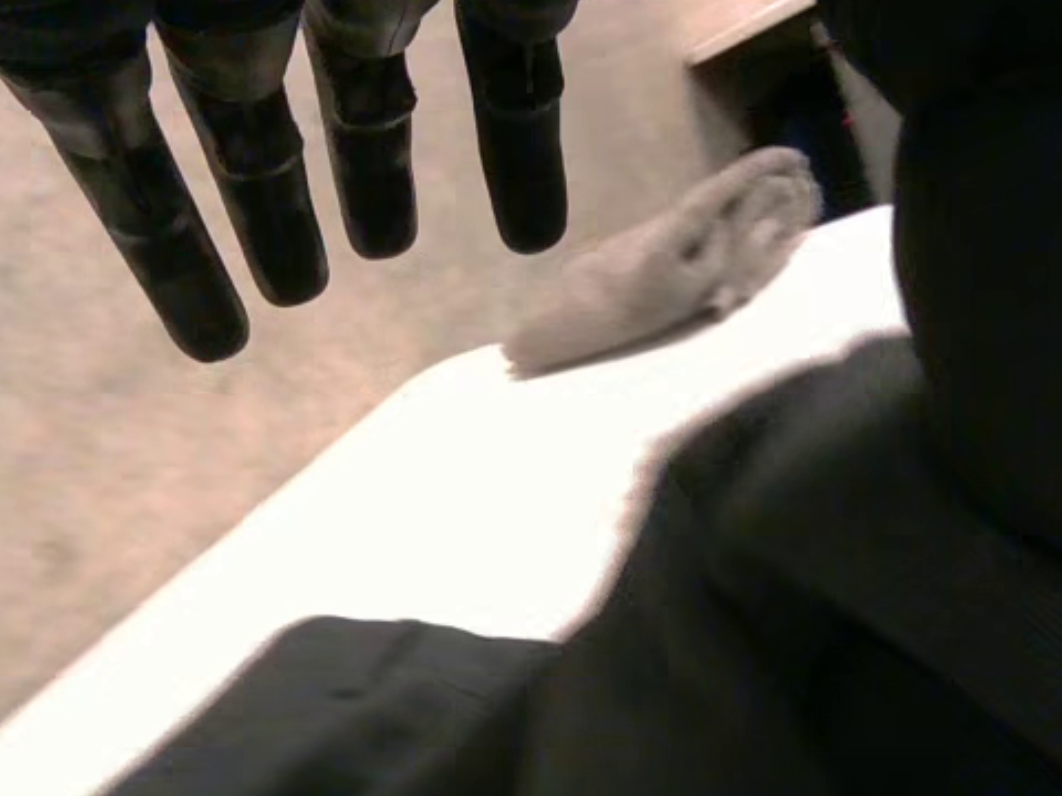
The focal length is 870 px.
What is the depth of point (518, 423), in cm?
61.1
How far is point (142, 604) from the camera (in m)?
0.686
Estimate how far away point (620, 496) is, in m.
0.434
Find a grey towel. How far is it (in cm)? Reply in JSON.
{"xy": [682, 268], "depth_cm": 56.8}
